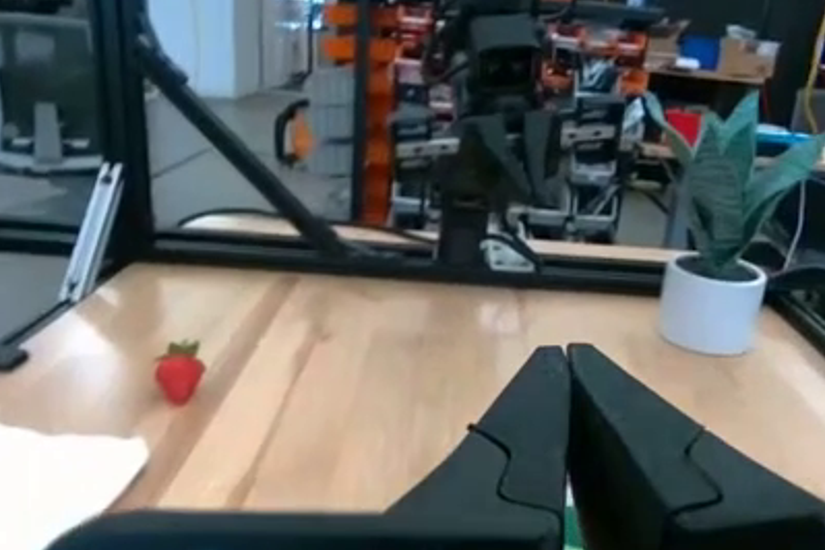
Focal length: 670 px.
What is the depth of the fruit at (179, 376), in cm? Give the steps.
Physical span ≈ 4.5 cm
Opposite edges: (179, 342), (179, 404)
Span in pixels = 404 - 342 = 62 px
Distance from the camera = focal length × physical span / span in pixels = 670 × 4.5 / 62 = 48.6 cm
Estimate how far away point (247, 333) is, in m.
0.593
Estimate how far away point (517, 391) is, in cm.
8.4
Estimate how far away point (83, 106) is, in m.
2.998
